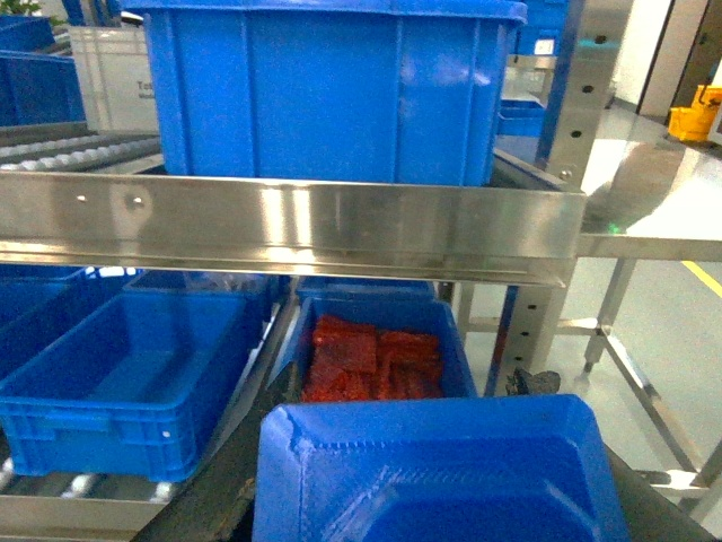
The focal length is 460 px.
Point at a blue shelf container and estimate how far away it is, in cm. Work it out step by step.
Location: (512, 469)
Edges: (258, 469), (609, 469)
Apparent size = 609 − 258 = 351 px
True size ≈ 4.7 cm
Depth = focal length × true size / apparent size = 460 × 4.7 / 351 = 6.2 cm
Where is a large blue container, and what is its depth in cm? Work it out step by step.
Location: (379, 90)
Edges: (156, 93), (500, 93)
Apparent size = 500 − 156 = 344 px
True size ≈ 31.6 cm
Depth = focal length × true size / apparent size = 460 × 31.6 / 344 = 42.3 cm
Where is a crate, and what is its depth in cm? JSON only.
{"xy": [111, 55], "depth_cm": 99.8}
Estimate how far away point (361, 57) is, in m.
0.40
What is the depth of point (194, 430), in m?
0.80
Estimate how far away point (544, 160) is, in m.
0.57
